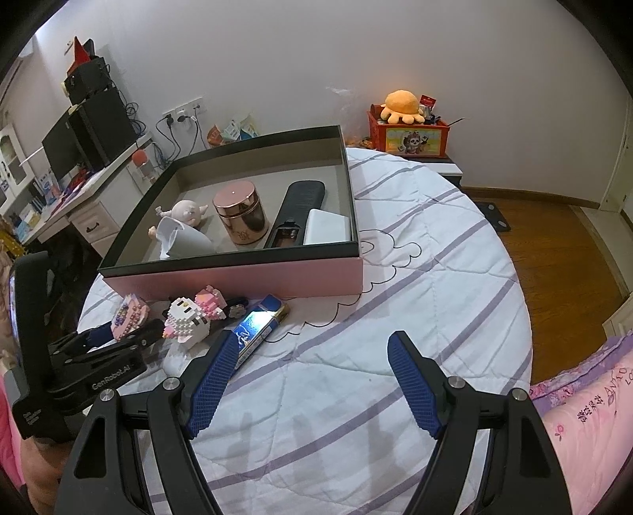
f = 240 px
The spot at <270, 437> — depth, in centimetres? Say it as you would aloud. thirteen centimetres
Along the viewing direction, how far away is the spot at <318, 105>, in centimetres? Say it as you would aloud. eighty-nine centimetres
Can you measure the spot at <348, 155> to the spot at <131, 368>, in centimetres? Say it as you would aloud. thirty-six centimetres
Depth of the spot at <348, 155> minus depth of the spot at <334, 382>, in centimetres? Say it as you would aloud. eighteen centimetres
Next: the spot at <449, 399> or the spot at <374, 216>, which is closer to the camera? the spot at <449, 399>
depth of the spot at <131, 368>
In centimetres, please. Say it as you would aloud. twelve centimetres
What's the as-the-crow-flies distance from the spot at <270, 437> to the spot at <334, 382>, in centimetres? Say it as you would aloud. six centimetres
